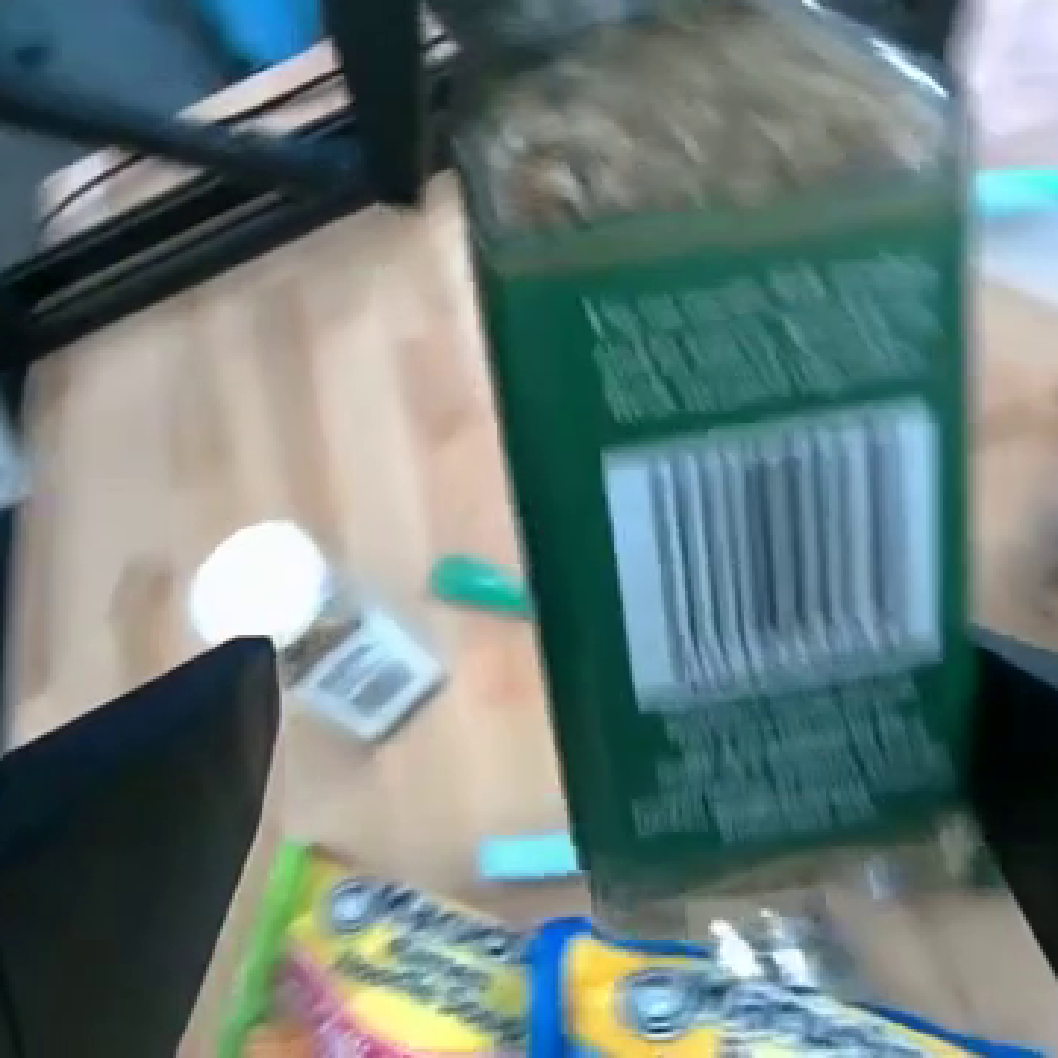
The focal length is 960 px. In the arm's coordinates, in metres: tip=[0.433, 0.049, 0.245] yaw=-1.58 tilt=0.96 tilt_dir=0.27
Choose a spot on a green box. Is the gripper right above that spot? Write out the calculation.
Green box: pixel (730, 357)
Spot straight below the gripper: (632, 685)
Error right in the picture ≈ 0.021 m
Error up in the picture ≈ 0.011 m
Picture right, in the arm's axes = (cos(yaw), sin(yaw)) = (cos(-1.58), sin(-1.58)) = (-0.009, -1.000)
Picture up, in the arm's axes = (-sin(yaw), cos(yaw)) = (1.000, -0.009)
Move = error right · picture right + error up · picture up = 0.021 · (-0.009, -1.000) + 0.011 · (1.000, -0.009) = (0.011, -0.021) m
Target = tip + move = (0.433, 0.049) + (0.011, -0.021) = (0.444, 0.028) m
Length of the move = √(0.011² + (-0.021)²) = 0.024 m
Lined up (within 0.02 m)? 0.024 ≥ 0.02, so no
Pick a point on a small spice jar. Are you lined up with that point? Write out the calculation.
Small spice jar: pixel (357, 665)
Spot straight below the gripper: (632, 685)
Error right in the picture ≈ -0.153 m
Error up in the picture ≈ 0.097 m
Picture right, in the arm's axes = (cos(yaw), sin(yaw)) = (cos(-1.58), sin(-1.58)) = (-0.009, -1.000)
Picture up, in the arm's axes = (-sin(yaw), cos(yaw)) = (1.000, -0.009)
Move = error right · picture right + error up · picture up = -0.153 · (-0.009, -1.000) + 0.097 · (1.000, -0.009) = (0.098, 0.152) m
Target = tip + move = (0.433, 0.049) + (0.098, 0.152) = (0.531, 0.201) m
Length of the move = √(0.098² + 0.152²) = 0.181 m
Lined up (within 0.02 m)? 0.181 ≥ 0.02, so no
